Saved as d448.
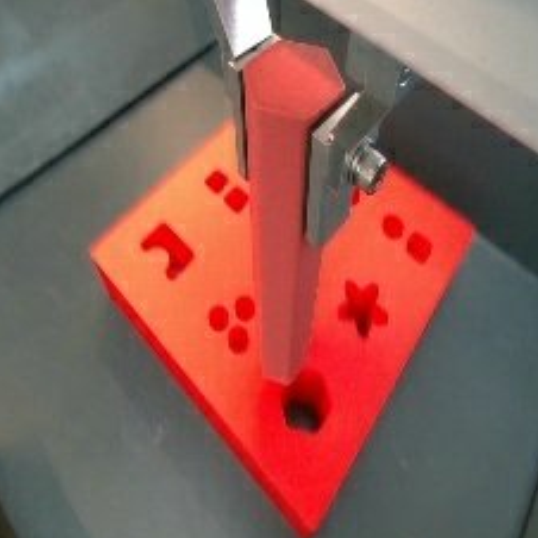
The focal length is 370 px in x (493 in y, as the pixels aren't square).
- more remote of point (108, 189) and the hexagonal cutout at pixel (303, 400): point (108, 189)
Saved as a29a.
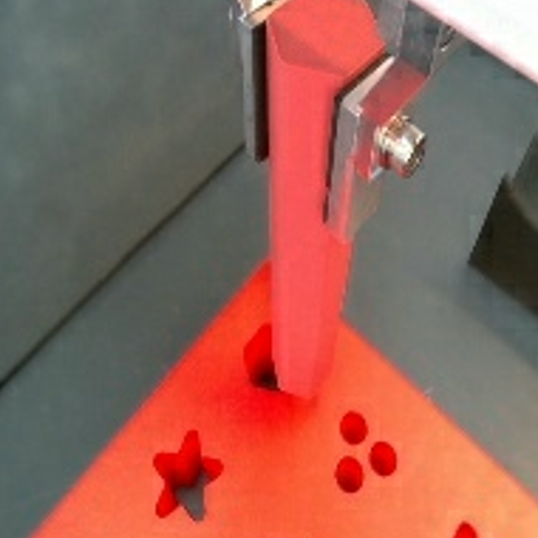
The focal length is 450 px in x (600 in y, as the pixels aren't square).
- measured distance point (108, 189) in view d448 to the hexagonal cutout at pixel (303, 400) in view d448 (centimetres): 26.6
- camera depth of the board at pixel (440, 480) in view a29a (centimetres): 23.6
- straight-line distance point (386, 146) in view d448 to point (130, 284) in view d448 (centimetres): 28.2
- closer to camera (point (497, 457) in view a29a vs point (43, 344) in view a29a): point (497, 457) in view a29a
